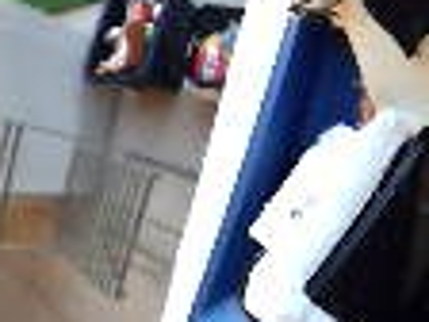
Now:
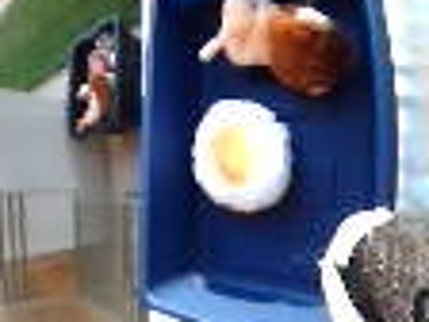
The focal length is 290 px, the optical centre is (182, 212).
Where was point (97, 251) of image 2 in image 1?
[81, 203]
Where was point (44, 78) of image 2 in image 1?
[71, 6]
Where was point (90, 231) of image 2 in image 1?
[80, 182]
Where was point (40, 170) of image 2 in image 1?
[43, 104]
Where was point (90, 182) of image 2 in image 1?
[92, 129]
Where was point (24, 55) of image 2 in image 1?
out of view
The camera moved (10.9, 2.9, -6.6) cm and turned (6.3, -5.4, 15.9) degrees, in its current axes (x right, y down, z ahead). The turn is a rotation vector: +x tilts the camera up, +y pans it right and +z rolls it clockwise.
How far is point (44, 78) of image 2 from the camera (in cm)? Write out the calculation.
Match in image 1: (71, 6)
Lens distortion: too large to triangulate
Depth ≈ 215.5 cm
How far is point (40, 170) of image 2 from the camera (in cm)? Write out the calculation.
Match in image 1: (43, 104)
Lens distortion: too large to triangulate
Depth ≈ 132.9 cm
